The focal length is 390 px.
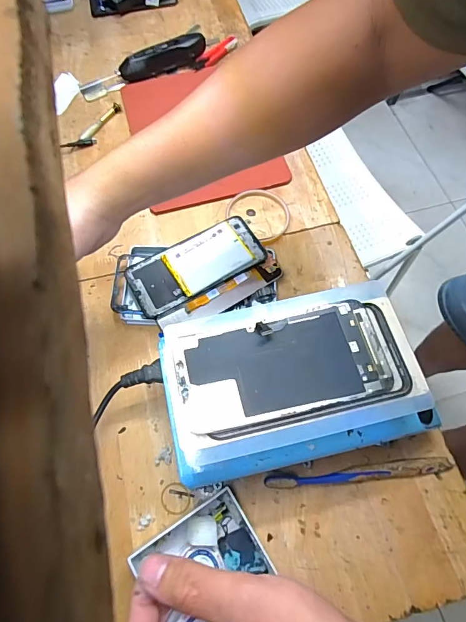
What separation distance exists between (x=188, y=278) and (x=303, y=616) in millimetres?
318

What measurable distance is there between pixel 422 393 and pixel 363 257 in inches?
22.61

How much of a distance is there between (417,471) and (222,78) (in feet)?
1.301

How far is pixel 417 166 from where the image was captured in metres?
1.407

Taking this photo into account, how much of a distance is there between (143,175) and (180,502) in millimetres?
310

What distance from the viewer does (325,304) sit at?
32.4 cm

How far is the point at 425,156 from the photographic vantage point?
1408mm

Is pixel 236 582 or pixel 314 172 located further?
pixel 314 172

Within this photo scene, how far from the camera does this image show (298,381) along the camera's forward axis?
0.976ft

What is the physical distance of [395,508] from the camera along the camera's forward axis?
39.9 cm

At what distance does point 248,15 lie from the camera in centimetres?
106.3

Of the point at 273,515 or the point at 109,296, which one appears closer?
the point at 273,515

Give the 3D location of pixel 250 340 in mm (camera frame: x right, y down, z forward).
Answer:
(13, 22, 311)

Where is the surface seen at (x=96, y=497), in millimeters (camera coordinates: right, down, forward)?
(-135, 182, 391)

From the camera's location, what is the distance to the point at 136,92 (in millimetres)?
585

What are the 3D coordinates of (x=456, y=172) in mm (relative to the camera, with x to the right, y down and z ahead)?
(795, -496, 1402)

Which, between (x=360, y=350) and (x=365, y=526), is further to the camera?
(x=365, y=526)

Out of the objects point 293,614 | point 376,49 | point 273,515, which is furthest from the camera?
point 273,515

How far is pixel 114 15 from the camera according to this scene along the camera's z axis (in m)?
0.628

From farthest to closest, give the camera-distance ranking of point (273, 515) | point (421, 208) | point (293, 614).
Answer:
point (421, 208) → point (273, 515) → point (293, 614)

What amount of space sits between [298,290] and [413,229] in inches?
20.38

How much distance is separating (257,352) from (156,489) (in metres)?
0.194

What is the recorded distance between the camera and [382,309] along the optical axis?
1.074 feet
